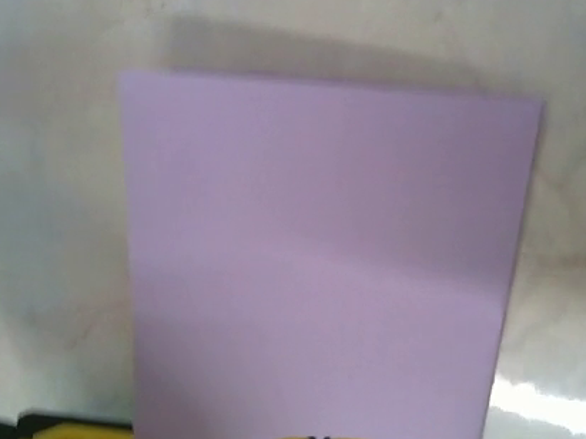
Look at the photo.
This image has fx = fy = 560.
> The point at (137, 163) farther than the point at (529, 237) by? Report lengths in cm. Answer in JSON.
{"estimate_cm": 5.9}
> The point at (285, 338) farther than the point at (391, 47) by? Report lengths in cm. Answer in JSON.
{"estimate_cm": 3.5}
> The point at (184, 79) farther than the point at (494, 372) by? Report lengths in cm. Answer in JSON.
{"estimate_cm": 3.2}
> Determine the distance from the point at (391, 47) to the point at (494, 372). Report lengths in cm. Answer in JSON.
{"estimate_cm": 7.6}
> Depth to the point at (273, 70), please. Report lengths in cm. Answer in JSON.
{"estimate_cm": 14.0}
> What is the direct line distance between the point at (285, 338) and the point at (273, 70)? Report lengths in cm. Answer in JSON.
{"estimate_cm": 7.2}
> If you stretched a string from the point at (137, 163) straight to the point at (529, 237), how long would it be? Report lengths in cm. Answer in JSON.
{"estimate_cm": 11.5}
